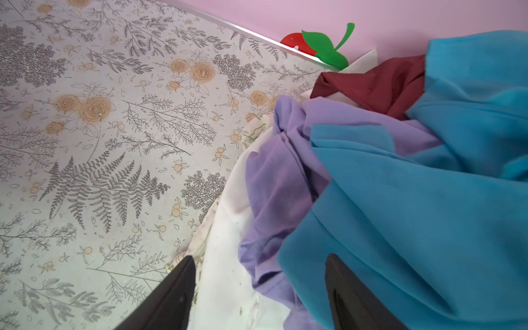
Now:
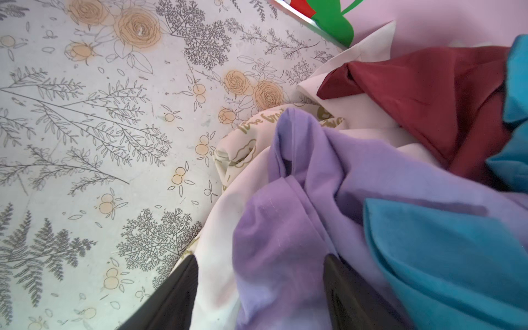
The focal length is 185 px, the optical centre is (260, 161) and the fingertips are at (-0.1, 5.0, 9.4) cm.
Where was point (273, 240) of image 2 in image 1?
[266, 160]
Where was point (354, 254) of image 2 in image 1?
[308, 157]
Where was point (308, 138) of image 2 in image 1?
[290, 108]
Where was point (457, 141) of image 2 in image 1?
[391, 106]
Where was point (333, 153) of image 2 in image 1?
[301, 111]
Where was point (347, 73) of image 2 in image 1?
[323, 78]
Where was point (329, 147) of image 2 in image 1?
[299, 109]
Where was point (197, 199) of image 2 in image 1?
[229, 168]
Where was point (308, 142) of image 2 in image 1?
[290, 110]
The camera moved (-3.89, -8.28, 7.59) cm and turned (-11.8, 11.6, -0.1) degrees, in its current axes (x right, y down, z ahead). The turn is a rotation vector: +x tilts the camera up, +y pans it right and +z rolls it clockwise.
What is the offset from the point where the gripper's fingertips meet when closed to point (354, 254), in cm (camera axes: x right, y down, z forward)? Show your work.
In image 1: (308, 157)
Lens distortion: small
Without the rotation = (308, 157) rotated by (11.8, -11.6, 0.1) degrees = (270, 119)
Disparity in y = 119 - 254 = -135 px
Pixels from centre = 119 - 161 = -42 px
Depth = (focal length * move down - pixels from centre * move ahead) / disparity = (185 * (-8.28) - (-42) * 7.59) / (-135) = (-1531.8 - (-318.78)) / (-135) = -1213.02 / (-135) = 9.0 cm
Right of the camera ≈ 4.5 cm
Down from the camera ≈ 4.3 cm
From the fingertips = (right, down, depth) - fingertips = (4.5, 4.3, 9.0) - (-0.1, 5.0, 9.4) = (4.6, -0.7, -0.4) cm
Is that point where the fingertips would close? maybe
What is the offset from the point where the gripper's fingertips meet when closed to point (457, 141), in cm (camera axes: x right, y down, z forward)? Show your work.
In image 1: (391, 106)
Lens distortion: small
Without the rotation = (391, 106) rotated by (11.8, -11.6, 0.1) degrees = (349, 71)
Disparity in x = 349 - 457 = -108 px
Pixels from centre = 349 - 260 = 89 px
Depth = (focal length * move right - pixels from centre * move ahead) / disparity = (185 * (-3.89) - 89 * 7.59) / (-108) = (-719.65 - 675.51) / (-108) = -1395.16 / (-108) = 12.9 cm
Right of the camera = (x - centre x) * depth / focal length = (457 - 260) * 12.9 / 185 = 13.7 cm
Down from the camera = (y - centre y) * depth / focal length = (141 - 161) * 12.9 / 185 = -1.4 cm
From the fingertips = (right, down, depth) - fingertips = (13.7, -1.4, 12.9) - (-0.1, 5.0, 9.4) = (13.8, -6.4, 3.5) cm
Is that point where the fingertips would close? no
